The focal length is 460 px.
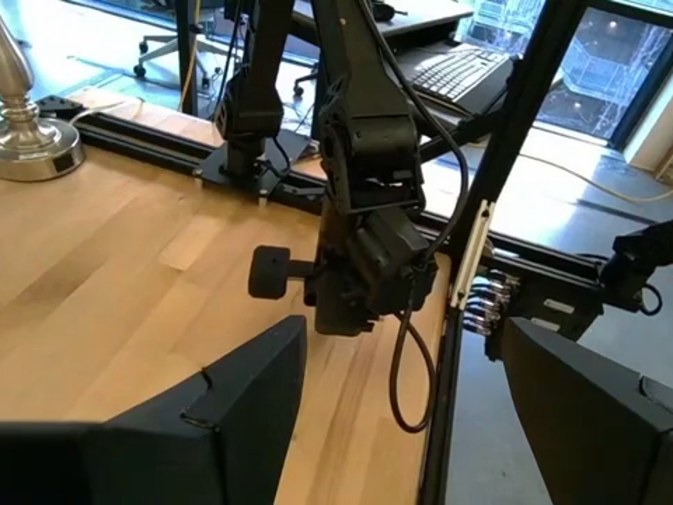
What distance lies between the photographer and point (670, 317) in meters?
1.97

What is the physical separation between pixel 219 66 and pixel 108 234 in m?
2.60

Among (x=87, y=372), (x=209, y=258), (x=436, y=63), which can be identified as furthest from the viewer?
(x=436, y=63)

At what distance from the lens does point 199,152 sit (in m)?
0.77

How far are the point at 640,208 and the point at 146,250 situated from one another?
294.9 centimetres

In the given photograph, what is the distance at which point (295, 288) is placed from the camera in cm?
59.4

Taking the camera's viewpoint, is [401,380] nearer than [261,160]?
Yes

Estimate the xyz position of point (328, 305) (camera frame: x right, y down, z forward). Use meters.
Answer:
(-0.007, 0.051, 0.445)

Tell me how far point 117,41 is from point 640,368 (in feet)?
11.83

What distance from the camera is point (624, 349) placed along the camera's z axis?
5.790 ft

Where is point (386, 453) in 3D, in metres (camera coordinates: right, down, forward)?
(0.050, 0.201, 0.447)

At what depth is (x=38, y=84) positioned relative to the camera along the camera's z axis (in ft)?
8.43

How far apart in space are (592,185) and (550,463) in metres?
3.14

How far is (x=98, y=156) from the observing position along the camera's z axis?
74.4 cm

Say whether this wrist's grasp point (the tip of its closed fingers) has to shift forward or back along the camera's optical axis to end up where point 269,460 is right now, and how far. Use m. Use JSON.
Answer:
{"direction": "back", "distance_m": 0.028}

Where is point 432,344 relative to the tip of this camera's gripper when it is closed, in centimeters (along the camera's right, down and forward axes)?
(10.4, 9.5, 45.3)

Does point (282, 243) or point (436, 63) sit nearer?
point (282, 243)

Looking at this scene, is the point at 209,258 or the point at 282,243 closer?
the point at 209,258

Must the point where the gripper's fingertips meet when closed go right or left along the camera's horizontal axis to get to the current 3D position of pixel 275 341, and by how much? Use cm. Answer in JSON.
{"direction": "left", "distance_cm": 2.8}

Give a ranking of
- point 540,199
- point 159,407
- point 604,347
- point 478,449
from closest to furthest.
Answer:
point 159,407, point 478,449, point 604,347, point 540,199

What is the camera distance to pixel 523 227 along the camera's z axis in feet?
7.49

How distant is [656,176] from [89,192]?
3.50 meters

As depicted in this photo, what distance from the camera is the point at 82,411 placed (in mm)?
436

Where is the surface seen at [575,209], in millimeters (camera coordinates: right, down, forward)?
(1368, -245, 2517)

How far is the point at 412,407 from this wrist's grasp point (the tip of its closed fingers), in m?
0.41

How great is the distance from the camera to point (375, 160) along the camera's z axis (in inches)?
14.52

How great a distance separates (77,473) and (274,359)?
1.76 inches
